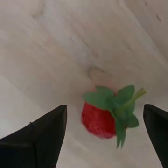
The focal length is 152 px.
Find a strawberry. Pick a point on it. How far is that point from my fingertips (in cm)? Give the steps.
Where the fingertips would meet: at (105, 110), depth ≈ 10.9 cm
Strawberry: at (104, 115), depth ≈ 9.0 cm
Ahead = object depth − fingertip depth = 9.0 − 10.9 = -1.9 cm
Right of the fingertips ≈ -0.2 cm
Down from the fingertips ≈ 0.0 cm
Total distance = √(ahead² + right² + down²) = √((-1.9)² + (-0.2)² + 0.0²) = 1.9 cm
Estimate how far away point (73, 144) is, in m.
0.135
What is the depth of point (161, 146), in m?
0.083
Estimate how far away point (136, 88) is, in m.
0.109
